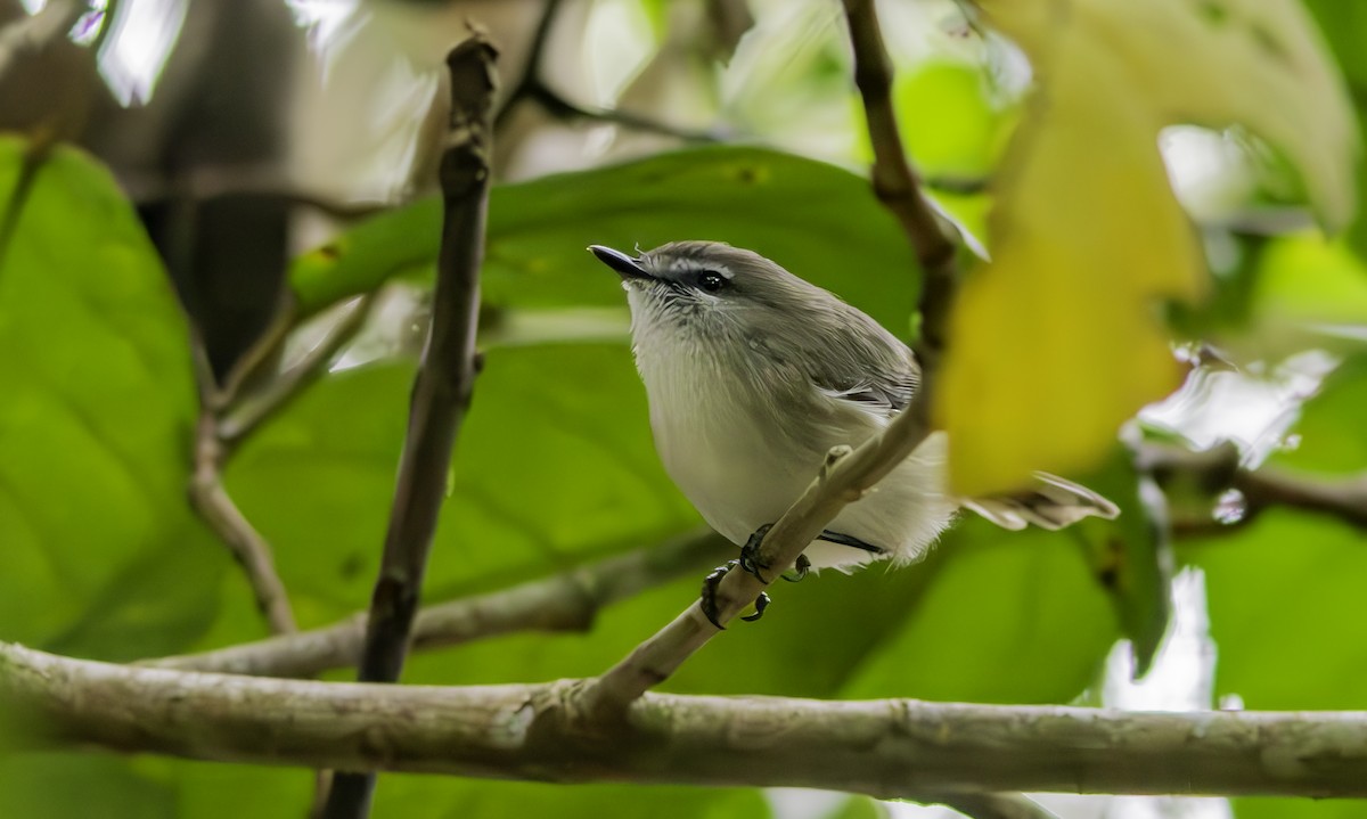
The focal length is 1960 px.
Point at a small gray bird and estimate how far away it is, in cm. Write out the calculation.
Location: (791, 407)
Edge pixels: (594, 251), (1110, 517)
Size in the image = sqrt((1110 - 594)^2 + (517 - 251)^2) = 581 px
Real size ≈ 8.8 cm
Depth = focal length * real size / size in the image = 1960 * 8.8 / 581 = 29.7 cm
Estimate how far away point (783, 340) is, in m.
0.301
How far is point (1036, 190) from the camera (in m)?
0.180
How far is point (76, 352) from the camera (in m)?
0.408
